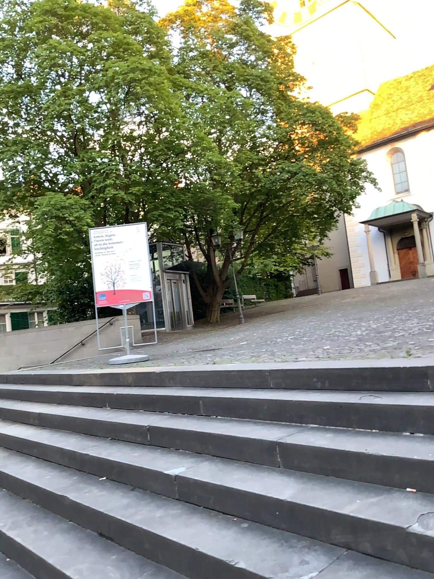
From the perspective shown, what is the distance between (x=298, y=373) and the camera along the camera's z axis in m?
3.38

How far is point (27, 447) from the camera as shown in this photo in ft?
14.2

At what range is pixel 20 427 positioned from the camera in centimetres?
470

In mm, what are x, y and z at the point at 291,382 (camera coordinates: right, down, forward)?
(537, 703, 3414)

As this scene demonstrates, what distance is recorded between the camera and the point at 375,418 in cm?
256

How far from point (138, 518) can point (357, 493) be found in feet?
3.91

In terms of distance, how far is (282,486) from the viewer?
7.64 ft

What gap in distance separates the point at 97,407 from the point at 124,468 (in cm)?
160

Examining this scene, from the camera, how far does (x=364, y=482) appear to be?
87.6 inches

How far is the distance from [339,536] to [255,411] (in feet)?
4.41

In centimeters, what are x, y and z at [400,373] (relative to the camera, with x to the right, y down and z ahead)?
(106, 52, 276)

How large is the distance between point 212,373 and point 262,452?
1.51 metres

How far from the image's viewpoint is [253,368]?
12.6 ft

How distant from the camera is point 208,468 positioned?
2793mm

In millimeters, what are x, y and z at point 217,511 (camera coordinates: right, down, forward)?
(5, 1184, 2498)

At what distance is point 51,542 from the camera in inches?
110

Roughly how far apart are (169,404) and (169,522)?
63.7 inches
